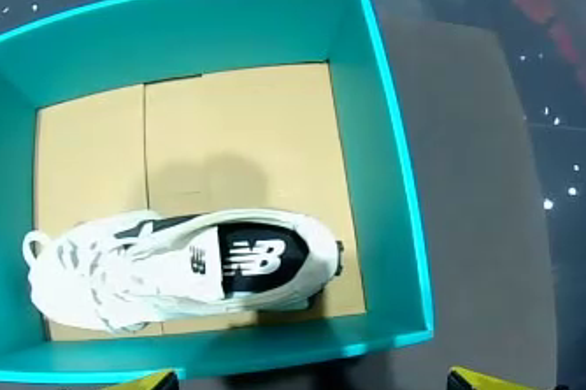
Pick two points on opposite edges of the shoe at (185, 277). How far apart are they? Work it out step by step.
Physical size ≈ 7.4 cm
Endpoints: (178, 218), (190, 316)
Size in the image = √((190 − 178)² + (316 − 218)²) = 99 px
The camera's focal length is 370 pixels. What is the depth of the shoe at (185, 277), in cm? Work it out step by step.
Distance = focal length × physical size / size in the image = 370 × 7.4 / 99 = 27.7 cm
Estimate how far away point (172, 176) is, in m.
0.360
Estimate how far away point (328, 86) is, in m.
0.394
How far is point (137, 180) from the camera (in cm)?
35.3
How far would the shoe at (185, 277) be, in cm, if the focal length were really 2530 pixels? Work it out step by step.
Distance = focal length × physical size / size in the image = 2530 × 7.4 / 99 = 189.1 cm
